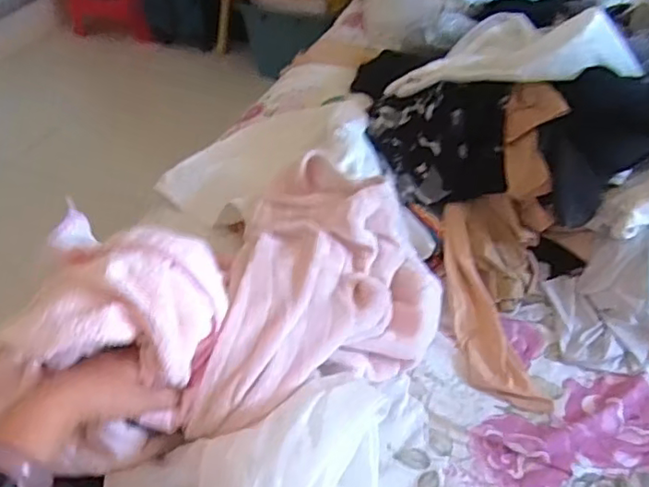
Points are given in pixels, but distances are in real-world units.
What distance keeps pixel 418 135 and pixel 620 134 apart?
256 millimetres

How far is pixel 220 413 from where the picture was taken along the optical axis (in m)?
0.527

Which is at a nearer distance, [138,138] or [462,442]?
[462,442]

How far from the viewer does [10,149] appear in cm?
207.6

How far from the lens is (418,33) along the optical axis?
3.522 feet

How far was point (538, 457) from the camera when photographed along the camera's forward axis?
572 mm

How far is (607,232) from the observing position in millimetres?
697

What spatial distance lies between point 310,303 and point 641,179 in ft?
1.419

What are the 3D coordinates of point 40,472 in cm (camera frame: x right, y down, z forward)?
(-19.5, 15.7, 40.8)

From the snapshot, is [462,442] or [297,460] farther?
[462,442]

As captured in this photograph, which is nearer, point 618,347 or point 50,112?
point 618,347

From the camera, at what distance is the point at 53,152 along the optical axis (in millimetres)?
2151

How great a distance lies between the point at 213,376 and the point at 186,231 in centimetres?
33.7

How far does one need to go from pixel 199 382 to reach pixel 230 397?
0.035 metres

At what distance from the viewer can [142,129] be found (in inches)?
89.43

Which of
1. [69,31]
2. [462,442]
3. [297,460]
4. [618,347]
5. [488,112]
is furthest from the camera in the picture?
[69,31]

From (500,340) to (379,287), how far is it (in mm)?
155

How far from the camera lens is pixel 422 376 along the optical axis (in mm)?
647

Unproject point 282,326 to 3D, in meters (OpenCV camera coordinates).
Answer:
(-0.039, 0.078, 0.556)

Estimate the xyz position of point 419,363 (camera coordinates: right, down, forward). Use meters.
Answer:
(0.106, 0.134, 0.655)

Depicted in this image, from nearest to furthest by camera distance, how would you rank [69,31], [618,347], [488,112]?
1. [618,347]
2. [488,112]
3. [69,31]

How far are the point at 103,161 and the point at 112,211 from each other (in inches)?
7.45

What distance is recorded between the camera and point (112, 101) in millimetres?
2207
